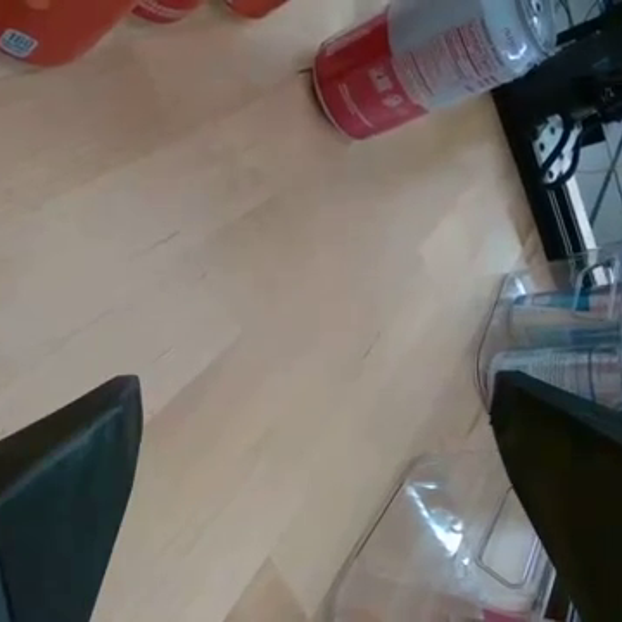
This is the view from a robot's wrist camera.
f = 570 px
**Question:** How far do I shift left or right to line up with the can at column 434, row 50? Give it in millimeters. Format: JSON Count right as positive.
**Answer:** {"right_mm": 80}

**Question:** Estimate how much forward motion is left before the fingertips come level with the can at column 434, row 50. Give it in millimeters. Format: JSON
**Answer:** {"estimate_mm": 225}

